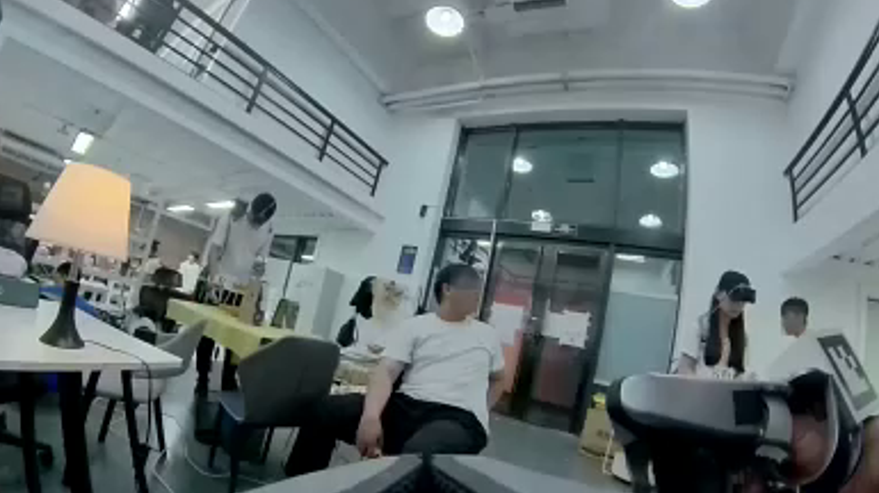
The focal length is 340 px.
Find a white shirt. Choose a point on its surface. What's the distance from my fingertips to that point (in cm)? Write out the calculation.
Where the fingertips would meet: at (445, 450), depth ≈ 11.0 cm
White shirt: at (450, 359), depth ≈ 149.3 cm
Forward = object depth − fingertip depth = 149.3 − 11.0 = 138.3 cm
Right of the fingertips ≈ 12.0 cm
Down from the fingertips ≈ 24.3 cm
Total distance = √(forward² + right² + down²) = √(138.3² + 12.0² + 24.3²) = 140.9 cm
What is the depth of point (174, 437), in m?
1.602
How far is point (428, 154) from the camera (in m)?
5.235
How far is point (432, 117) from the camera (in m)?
5.322
